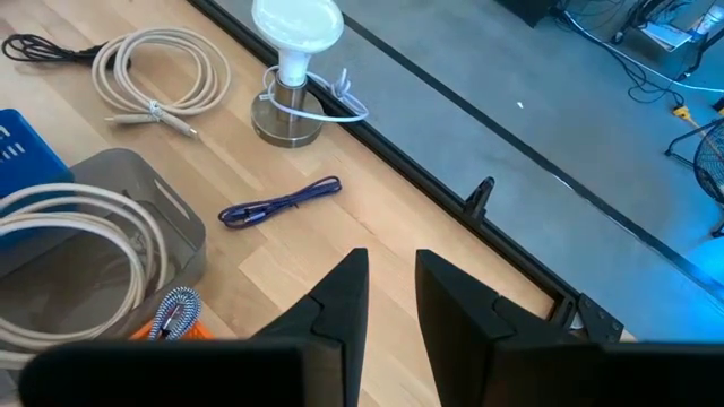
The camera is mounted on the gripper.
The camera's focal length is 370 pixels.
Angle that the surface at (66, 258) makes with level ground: 1 deg
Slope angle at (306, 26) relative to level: 9 deg
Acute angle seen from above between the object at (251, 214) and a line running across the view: 30 deg
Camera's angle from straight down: 32 deg
